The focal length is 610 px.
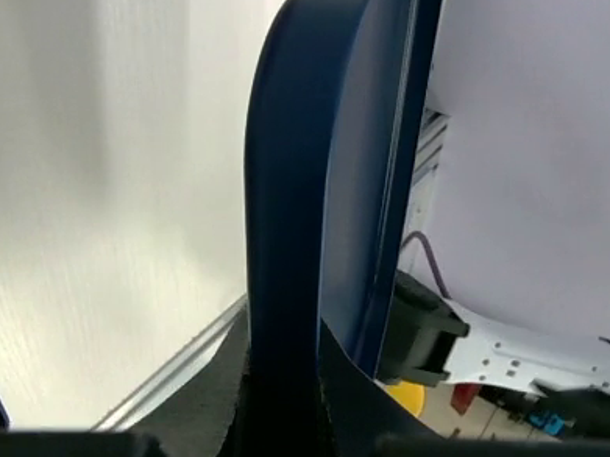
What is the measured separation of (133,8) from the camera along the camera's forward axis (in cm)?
28.5

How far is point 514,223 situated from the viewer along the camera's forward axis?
2.644 ft

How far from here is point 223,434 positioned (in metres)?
0.07

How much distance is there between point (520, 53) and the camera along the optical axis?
69.3 centimetres

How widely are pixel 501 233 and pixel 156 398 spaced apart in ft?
1.76

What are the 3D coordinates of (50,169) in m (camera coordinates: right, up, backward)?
(-0.119, 0.028, -0.284)

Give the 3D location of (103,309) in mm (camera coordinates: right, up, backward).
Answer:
(-120, -48, -360)

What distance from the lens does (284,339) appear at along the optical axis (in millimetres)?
98

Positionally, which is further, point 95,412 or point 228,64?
point 95,412

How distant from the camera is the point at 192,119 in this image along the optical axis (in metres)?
0.36

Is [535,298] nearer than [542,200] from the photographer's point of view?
No

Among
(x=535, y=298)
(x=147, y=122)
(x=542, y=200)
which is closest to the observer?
(x=147, y=122)

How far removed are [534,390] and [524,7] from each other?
0.40 meters

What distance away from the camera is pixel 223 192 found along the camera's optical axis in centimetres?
41.9

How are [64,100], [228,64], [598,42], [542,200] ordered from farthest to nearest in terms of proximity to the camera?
[542,200]
[598,42]
[228,64]
[64,100]

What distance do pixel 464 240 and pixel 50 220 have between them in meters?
0.67

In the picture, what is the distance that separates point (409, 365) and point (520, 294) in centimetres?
39.6

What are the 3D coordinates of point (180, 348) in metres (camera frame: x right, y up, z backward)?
(-0.094, -0.091, -0.458)

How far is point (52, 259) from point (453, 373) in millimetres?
357

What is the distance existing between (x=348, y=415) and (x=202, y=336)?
40.9cm

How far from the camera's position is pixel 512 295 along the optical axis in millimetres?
863

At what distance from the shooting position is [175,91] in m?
0.34

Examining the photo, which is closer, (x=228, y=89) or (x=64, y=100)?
(x=64, y=100)
